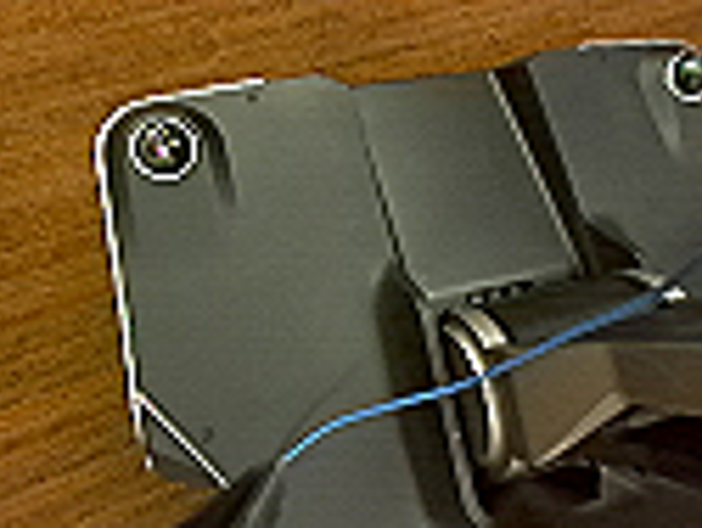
front-most of point 553,103, point 654,351: point 654,351
front-most of point 109,132, point 289,42: point 109,132
point 165,36 depth estimate: 29.0 inches
camera range to point 480,469: 14.2 inches
point 58,424 depth (from camera): 25.7 inches
range point 289,42 to point 58,424: 23.8 inches
